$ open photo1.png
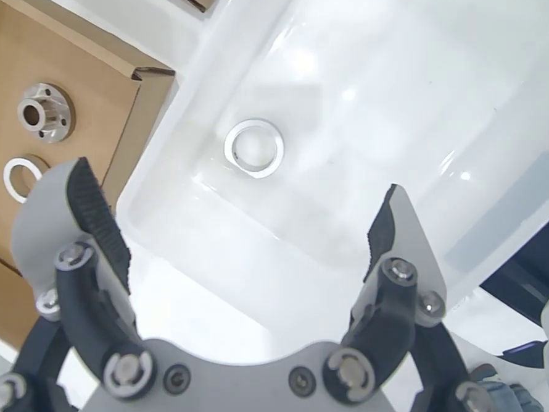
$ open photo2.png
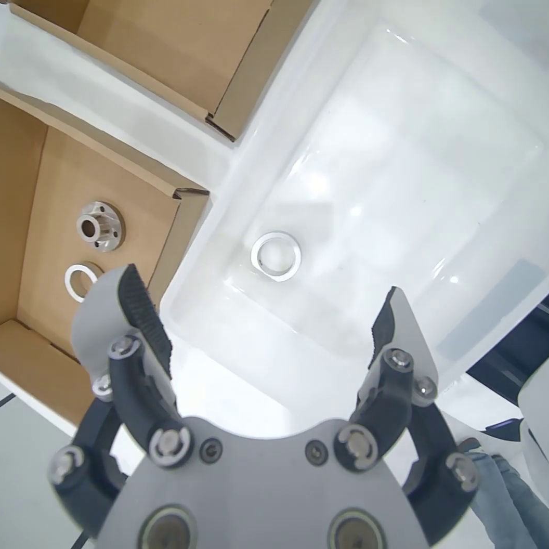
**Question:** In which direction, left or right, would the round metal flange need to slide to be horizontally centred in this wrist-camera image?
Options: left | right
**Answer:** right

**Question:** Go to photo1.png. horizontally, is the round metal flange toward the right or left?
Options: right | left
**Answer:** left

